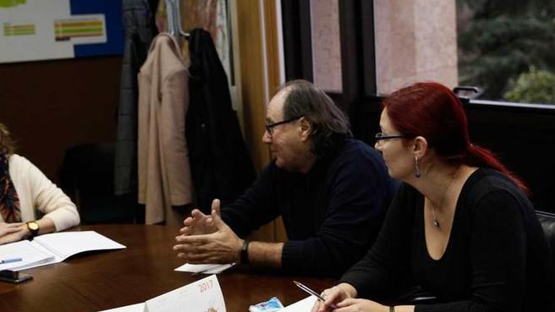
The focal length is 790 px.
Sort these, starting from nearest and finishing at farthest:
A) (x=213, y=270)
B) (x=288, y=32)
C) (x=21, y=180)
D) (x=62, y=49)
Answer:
1. (x=213, y=270)
2. (x=21, y=180)
3. (x=288, y=32)
4. (x=62, y=49)

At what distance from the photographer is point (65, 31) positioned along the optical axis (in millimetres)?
4897

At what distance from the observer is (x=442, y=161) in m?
1.90

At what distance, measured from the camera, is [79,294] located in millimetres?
2092

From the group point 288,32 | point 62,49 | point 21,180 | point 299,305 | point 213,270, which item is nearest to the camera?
point 299,305

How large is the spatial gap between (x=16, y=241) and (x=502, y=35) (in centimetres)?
235

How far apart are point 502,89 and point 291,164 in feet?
4.36

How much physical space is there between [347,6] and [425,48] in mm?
584

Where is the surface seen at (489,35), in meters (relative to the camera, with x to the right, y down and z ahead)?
(1.01, -0.57, 3.77)

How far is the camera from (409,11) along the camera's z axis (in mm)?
4032

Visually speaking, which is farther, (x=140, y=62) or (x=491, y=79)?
(x=140, y=62)

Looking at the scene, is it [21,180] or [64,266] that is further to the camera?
[21,180]

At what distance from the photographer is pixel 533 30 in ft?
11.1

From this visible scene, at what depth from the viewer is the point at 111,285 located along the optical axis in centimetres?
215

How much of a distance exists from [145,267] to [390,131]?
868 millimetres

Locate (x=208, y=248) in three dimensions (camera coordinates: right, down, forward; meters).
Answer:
(-0.19, 0.26, 2.22)

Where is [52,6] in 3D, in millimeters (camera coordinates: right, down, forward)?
(-1401, -934, 4842)

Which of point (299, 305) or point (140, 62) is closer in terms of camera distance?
point (299, 305)

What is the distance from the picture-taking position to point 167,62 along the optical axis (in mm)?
4007

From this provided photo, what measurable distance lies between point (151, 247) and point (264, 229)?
1730 mm

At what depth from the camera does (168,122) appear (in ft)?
13.2

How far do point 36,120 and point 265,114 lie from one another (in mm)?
1651

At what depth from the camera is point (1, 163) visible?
2.99 meters
